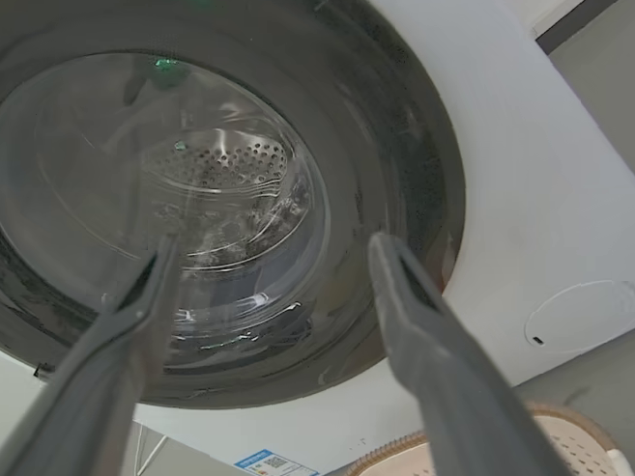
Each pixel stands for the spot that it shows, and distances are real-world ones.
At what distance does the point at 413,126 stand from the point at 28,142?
0.321 metres

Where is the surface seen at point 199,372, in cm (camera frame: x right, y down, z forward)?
(-13.2, 14.9, 52.5)

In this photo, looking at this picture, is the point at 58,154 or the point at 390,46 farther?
the point at 58,154

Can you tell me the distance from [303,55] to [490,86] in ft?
0.483

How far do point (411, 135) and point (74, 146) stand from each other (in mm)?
296

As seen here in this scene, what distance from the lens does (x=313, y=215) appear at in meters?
0.450

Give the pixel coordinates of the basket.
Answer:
[571, 451]

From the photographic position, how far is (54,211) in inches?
17.73

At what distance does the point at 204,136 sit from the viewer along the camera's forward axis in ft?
1.406

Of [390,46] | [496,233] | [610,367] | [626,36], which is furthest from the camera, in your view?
[626,36]

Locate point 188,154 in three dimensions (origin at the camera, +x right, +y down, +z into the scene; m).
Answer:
(-0.122, -0.080, 0.441)

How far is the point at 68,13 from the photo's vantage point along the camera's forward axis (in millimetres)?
289

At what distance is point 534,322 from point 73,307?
493 millimetres

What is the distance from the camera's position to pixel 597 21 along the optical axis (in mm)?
922

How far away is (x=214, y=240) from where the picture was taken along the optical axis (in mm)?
502

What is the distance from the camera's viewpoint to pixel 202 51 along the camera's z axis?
0.314m

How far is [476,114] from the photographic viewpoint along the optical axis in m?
0.377

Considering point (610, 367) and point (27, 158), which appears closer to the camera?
point (27, 158)
